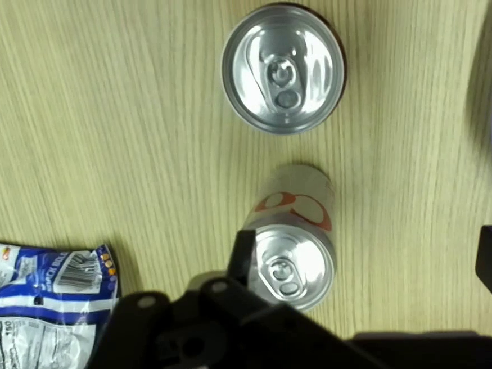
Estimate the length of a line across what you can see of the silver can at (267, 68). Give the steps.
Physical size ≈ 5.4 cm
Edge pixels: (221, 68), (344, 68)
Apparent size = 344 - 221 = 123 px
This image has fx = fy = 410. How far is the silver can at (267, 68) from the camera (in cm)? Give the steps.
Distance from the camera = focal length · physical size / apparent size = 410 · 5.4 / 123 = 18.0 cm
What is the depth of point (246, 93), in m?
0.183
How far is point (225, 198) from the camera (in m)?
0.317
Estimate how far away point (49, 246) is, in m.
0.350
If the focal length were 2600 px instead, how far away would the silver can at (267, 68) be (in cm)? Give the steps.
Distance from the camera = focal length · physical size / apparent size = 2600 · 5.4 / 123 = 114.1 cm
